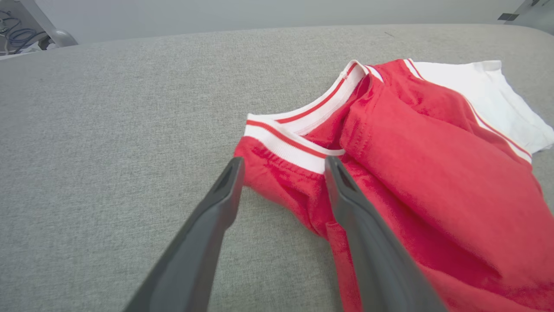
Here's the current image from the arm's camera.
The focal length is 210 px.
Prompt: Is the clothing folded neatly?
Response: No, it is lying loosely crumpled.

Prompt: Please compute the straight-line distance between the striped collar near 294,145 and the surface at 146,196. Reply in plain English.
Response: They're about 11.9 cm apart.

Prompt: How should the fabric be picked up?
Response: Pinch a raised fold or edge gently and lift slowly so it doesn't snag.

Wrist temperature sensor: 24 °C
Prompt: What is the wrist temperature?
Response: The wrist temperature is 24 °C.

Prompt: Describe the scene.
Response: A red garment with white striped trim lies on a grey surface, with a white piece of fabric at its upper right. Two dark gripper fingers reach in from the bottom. Some dark cables are visible at the top left corner.

